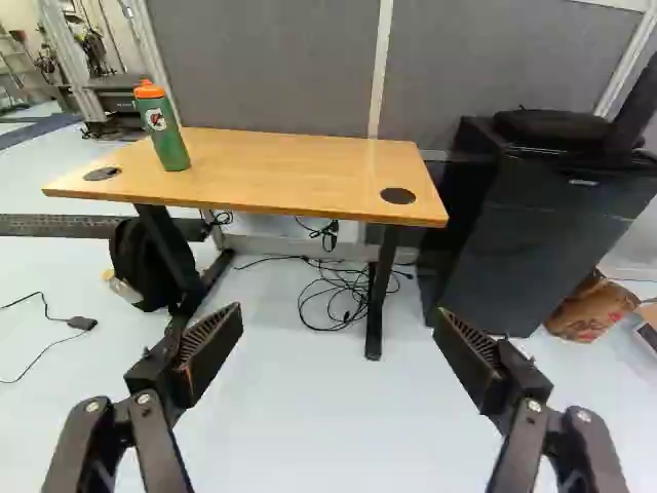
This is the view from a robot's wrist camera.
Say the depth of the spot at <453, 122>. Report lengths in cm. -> 99.7
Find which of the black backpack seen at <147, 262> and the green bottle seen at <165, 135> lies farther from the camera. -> black backpack
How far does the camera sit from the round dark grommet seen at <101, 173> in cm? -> 69.2
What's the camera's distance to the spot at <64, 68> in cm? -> 249.2
